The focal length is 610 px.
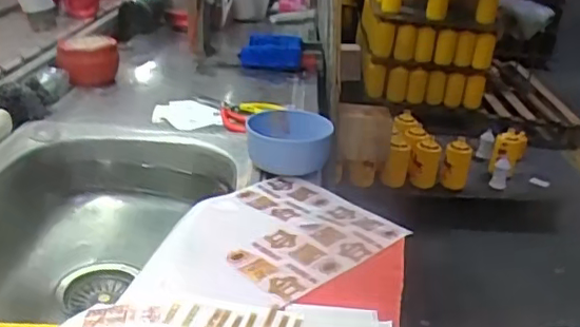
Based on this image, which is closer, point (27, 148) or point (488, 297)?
point (27, 148)

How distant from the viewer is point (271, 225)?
643mm

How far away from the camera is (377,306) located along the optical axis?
0.534m

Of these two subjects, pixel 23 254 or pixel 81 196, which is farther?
pixel 81 196

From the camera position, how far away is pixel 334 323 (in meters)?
0.496

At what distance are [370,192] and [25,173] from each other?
1.556 metres

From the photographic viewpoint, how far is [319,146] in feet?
2.583

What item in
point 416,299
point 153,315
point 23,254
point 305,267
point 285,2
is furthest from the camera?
point 285,2

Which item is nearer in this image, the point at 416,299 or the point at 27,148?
the point at 27,148

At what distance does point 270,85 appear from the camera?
3.957ft

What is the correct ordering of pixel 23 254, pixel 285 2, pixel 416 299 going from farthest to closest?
1. pixel 285 2
2. pixel 416 299
3. pixel 23 254

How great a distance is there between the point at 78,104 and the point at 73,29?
35.0 cm

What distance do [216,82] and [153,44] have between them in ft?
0.536

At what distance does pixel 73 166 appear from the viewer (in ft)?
2.810

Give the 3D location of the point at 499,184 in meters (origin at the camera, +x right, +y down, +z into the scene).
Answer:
(0.858, 0.084, 2.506)

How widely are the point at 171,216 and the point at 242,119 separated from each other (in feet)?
0.645

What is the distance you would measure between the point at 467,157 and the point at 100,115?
1.794 metres

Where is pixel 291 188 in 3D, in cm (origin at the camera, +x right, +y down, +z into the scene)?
(0.2, 3.0, 74.3)

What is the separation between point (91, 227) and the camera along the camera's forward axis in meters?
0.840

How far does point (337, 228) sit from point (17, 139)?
477 mm

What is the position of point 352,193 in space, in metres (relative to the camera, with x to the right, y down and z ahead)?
(0.230, 0.110, 2.244)

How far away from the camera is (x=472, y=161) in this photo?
2.574m

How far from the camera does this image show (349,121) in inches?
44.17
